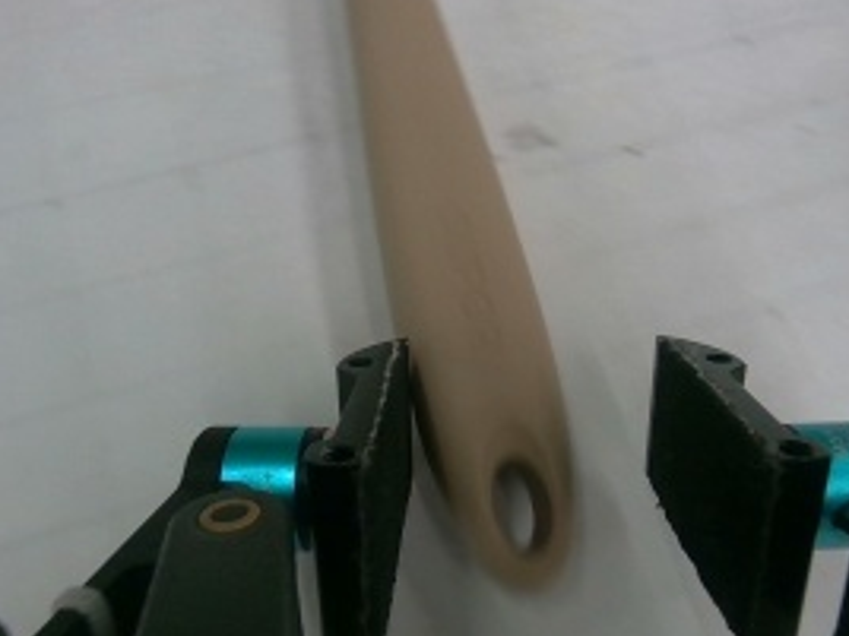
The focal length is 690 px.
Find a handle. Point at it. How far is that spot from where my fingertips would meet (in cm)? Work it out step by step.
Where the fingertips would meet: pixel (515, 409), depth ~ 11.2 cm
Handle: pixel (473, 308), depth ~ 10.1 cm
Ahead = object depth - fingertip depth = 10.1 - 11.2 = -1.1 cm
Right of the fingertips ~ -0.7 cm
Down from the fingertips ~ -1.5 cm
Straight-line distance = sqrt(ahead**2 + right**2 + down**2) = sqrt((-1.1)**2 + (-0.7)**2 + (-1.5)**2) = 2.0 cm
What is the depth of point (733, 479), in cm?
7.2
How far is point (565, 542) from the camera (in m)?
0.095
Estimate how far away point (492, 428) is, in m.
0.095
